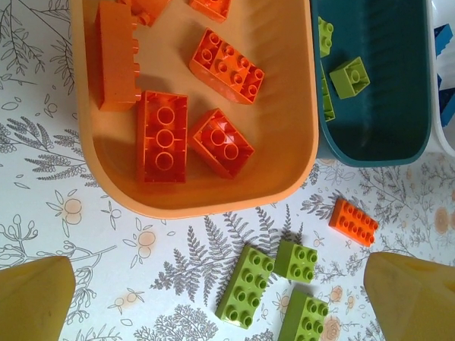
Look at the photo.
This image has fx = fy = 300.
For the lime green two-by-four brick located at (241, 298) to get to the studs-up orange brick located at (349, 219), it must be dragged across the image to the right.
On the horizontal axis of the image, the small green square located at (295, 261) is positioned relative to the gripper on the right.
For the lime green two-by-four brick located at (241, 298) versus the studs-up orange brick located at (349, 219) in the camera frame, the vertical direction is down.
